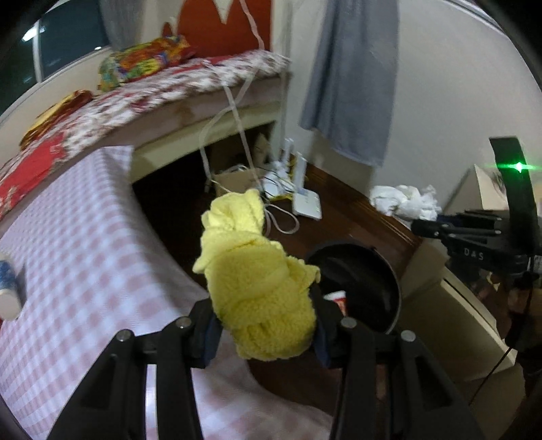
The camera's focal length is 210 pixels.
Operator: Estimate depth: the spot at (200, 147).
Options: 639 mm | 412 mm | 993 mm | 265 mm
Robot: 639 mm
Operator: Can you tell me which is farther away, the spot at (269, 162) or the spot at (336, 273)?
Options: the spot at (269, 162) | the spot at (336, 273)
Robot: the spot at (269, 162)
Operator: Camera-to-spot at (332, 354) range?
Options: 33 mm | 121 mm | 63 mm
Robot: 63 mm
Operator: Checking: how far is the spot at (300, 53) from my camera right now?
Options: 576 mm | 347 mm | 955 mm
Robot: 576 mm
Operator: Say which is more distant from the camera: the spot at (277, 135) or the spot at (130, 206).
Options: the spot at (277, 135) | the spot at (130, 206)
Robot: the spot at (277, 135)
